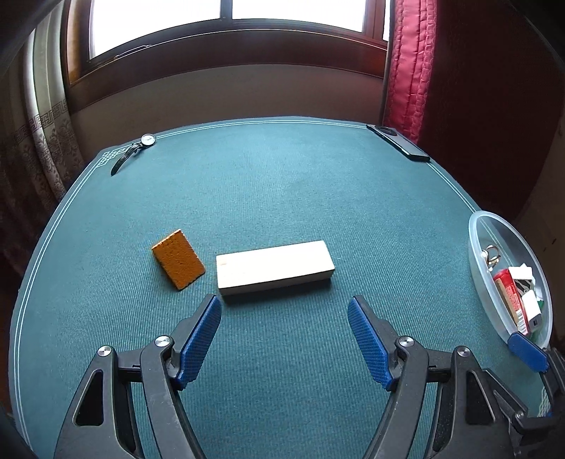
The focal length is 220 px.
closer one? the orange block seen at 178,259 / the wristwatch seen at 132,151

The orange block is closer.

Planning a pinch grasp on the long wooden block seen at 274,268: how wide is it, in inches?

Maybe 1.3 in.

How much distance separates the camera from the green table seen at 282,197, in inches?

Close to 9.4 in.

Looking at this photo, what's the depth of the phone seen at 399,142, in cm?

Approximately 39.1 cm.

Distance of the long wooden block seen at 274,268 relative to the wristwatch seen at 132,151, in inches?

About 13.7 in apart.

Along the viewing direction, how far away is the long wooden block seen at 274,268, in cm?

About 16.3 cm from the camera.

